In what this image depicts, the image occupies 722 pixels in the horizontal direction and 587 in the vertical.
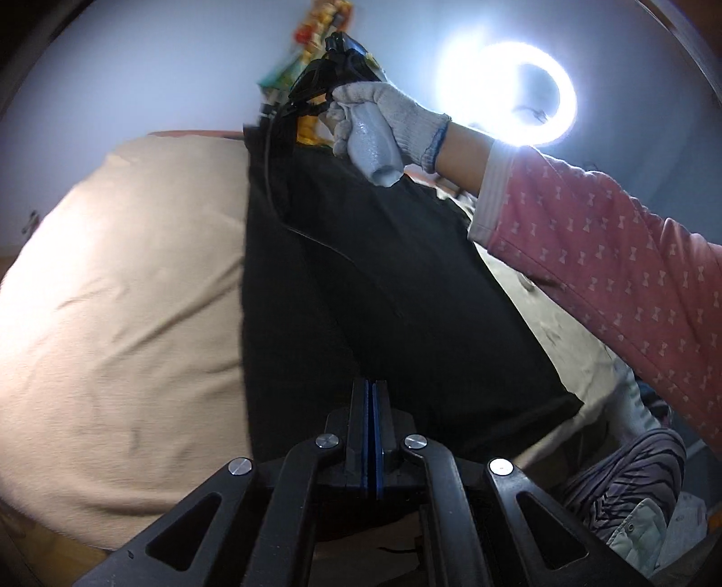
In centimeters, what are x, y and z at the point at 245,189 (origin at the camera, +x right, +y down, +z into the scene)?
(-12.3, -12.7, 25.0)

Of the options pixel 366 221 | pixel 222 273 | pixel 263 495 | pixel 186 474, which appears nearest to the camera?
pixel 263 495

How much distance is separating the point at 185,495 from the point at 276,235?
7.40 inches

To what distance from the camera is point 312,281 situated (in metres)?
0.19

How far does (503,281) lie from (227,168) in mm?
376

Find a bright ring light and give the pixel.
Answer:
[509, 89]

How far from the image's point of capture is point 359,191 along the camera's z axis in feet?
1.09

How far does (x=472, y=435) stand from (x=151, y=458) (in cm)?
18.4

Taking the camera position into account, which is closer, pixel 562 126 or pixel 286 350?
pixel 286 350

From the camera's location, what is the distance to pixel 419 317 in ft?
0.71

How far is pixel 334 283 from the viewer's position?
0.20 m

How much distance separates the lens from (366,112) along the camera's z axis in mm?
197

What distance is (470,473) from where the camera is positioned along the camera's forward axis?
0.07 m

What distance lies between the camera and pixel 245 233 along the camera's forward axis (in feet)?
0.68

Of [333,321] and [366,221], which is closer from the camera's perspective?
[333,321]

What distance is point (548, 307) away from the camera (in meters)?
0.36

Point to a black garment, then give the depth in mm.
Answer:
(384, 279), 230 mm

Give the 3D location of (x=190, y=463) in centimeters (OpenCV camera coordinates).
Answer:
(-8.1, 7.0, 9.7)

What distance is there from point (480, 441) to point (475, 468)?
4.09 inches
